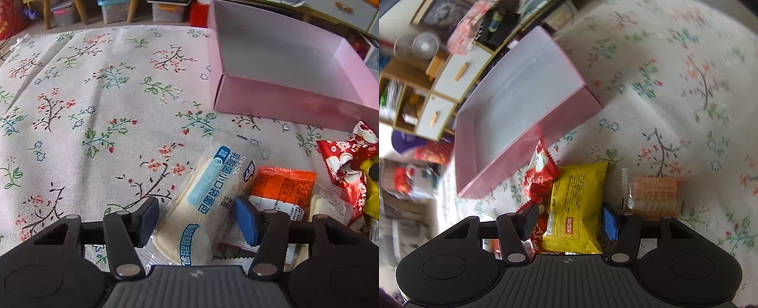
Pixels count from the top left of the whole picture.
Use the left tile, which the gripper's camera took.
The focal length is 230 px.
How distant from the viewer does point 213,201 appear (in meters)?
0.139

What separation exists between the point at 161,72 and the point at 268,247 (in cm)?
22.1

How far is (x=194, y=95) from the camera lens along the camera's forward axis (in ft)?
0.753

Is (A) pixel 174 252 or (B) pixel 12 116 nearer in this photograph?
(A) pixel 174 252

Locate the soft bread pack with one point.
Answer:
[198, 210]

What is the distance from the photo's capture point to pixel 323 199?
0.144 m

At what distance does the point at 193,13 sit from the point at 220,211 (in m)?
0.996

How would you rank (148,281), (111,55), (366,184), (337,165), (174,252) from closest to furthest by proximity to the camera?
(148,281), (174,252), (366,184), (337,165), (111,55)

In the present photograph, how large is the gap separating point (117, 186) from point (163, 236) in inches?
2.39

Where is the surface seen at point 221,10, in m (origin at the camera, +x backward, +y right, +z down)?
(-0.292, 0.046, -0.211)

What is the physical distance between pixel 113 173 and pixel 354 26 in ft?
4.446

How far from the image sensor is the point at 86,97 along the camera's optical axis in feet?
0.701

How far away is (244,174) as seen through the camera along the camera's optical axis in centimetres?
15.4

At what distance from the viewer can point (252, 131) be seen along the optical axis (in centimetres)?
21.3

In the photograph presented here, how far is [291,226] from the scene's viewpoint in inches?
3.57

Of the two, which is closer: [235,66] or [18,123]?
[18,123]

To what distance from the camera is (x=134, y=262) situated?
6.5 cm

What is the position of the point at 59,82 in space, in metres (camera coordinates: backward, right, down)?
(-0.226, -0.149, -0.081)
